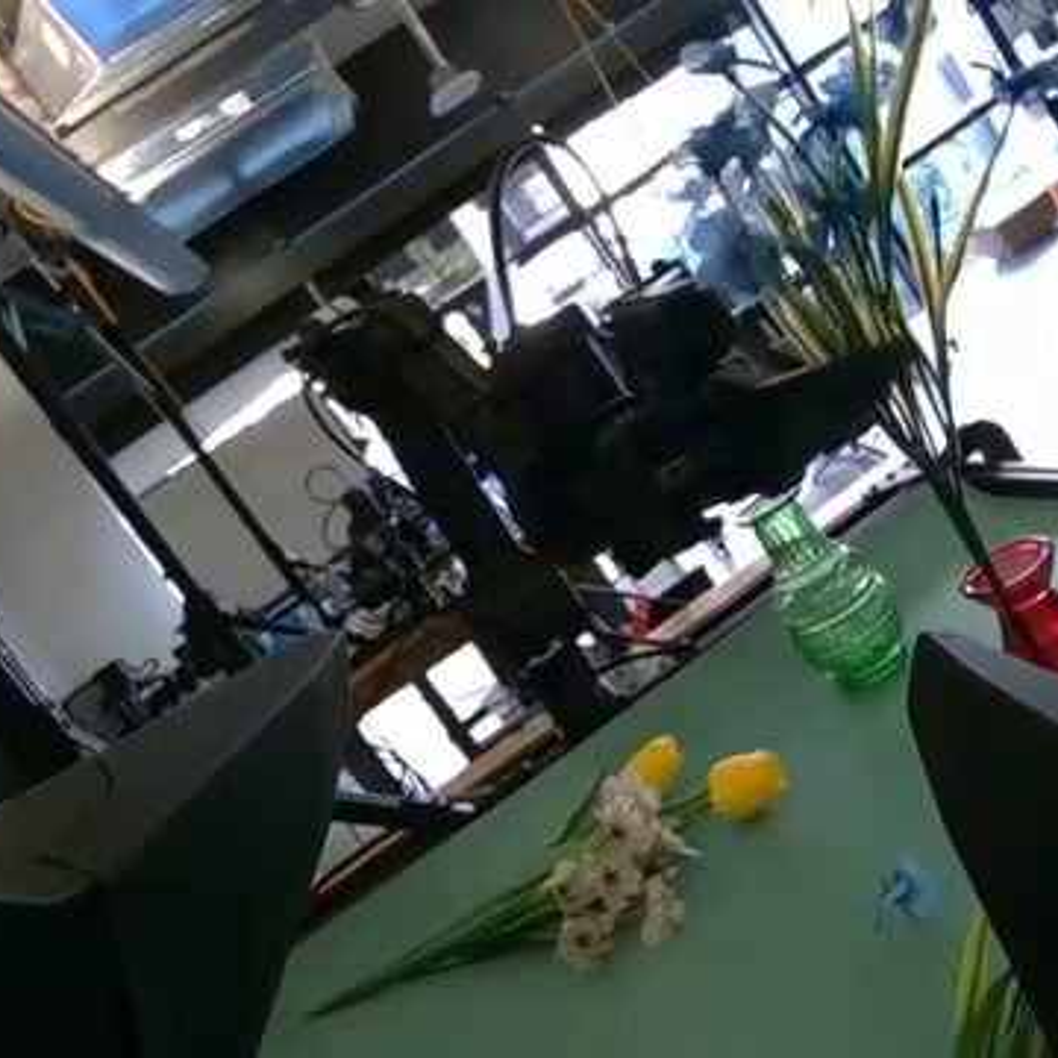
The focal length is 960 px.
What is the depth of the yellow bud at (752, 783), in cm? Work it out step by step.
Actual size ≈ 4.6 cm
Opposite edges: (709, 798), (784, 773)
Apparent size = √((784 − 709)² + (798 − 773)²) = 79 px
Distance = focal length × actual size / apparent size = 960 × 4.6 / 79 = 55.9 cm
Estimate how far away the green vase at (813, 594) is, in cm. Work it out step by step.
Actual size ≈ 6.8 cm
Opposite edges: (780, 617), (866, 560)
Apparent size = √((866 − 780)² + (617 − 560)²) = 103 px
Distance = focal length × actual size / apparent size = 960 × 6.8 / 103 = 63.4 cm
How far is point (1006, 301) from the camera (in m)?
3.984
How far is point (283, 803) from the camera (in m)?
0.087
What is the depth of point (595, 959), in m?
0.525
